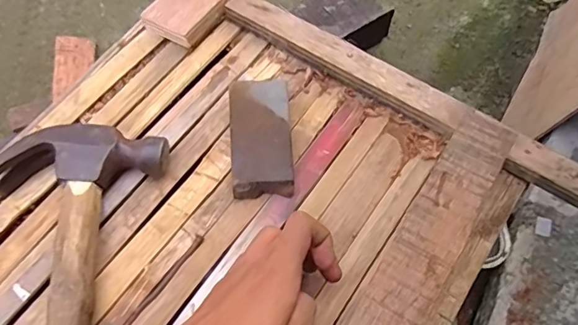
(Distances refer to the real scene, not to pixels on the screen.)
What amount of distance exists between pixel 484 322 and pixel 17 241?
557mm

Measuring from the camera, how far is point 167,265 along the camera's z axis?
1.207 feet

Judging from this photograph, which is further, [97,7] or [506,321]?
[97,7]

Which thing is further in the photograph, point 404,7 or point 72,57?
point 404,7

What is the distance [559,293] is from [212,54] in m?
0.521

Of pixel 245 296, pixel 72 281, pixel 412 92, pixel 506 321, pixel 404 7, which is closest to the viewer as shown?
pixel 245 296

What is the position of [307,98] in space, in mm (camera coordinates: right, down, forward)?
(17, -58, 439)

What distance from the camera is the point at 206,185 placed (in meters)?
0.397

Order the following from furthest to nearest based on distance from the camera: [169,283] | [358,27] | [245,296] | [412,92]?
[358,27]
[412,92]
[169,283]
[245,296]

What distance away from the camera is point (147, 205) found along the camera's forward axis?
391 millimetres

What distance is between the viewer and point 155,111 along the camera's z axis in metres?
0.430

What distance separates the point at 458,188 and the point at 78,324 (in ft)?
0.908

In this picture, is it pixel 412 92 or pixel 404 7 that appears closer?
pixel 412 92

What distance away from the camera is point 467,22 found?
0.995 meters

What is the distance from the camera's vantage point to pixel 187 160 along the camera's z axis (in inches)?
16.12

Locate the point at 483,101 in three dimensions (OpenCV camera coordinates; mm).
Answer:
(368, -116, 921)

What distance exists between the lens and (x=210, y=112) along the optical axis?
1.406 feet

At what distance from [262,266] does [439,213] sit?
0.433ft

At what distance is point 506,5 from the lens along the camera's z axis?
102.0 cm

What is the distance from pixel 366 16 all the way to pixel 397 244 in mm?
652

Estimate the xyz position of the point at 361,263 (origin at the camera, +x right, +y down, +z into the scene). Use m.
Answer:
(0.055, 0.077, 0.372)

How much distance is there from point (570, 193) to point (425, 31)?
659mm

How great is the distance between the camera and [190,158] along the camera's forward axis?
41.0cm
